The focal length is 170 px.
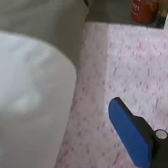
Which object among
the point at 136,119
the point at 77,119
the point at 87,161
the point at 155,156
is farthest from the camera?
the point at 77,119

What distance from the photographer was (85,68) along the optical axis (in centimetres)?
24.7

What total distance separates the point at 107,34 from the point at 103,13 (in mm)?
1725

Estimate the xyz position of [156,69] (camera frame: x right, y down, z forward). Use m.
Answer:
(0.117, -0.018, 0.251)

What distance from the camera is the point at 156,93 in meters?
0.222

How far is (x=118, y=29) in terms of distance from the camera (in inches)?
12.46

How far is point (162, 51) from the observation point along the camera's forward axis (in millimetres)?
279

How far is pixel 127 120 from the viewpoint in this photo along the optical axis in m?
0.096

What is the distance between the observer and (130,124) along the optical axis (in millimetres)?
92

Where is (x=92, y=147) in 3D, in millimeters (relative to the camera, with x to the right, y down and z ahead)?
(11, 66, 168)

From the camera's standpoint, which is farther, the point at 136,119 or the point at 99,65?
the point at 99,65

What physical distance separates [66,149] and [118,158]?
5.4 centimetres

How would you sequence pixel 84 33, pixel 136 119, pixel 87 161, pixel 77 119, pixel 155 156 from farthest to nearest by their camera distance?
pixel 84 33 → pixel 77 119 → pixel 87 161 → pixel 136 119 → pixel 155 156

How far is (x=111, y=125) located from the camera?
188 mm

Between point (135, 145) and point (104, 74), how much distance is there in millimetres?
162

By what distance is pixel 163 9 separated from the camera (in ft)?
5.019

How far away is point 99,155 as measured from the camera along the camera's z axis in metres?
0.163

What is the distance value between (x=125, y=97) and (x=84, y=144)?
8.3cm

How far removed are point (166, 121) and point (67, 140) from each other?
12.4 centimetres

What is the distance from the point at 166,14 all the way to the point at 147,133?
1625 mm

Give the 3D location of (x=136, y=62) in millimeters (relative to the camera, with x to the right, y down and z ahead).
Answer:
(84, -31, 259)

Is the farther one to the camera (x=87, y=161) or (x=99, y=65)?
(x=99, y=65)
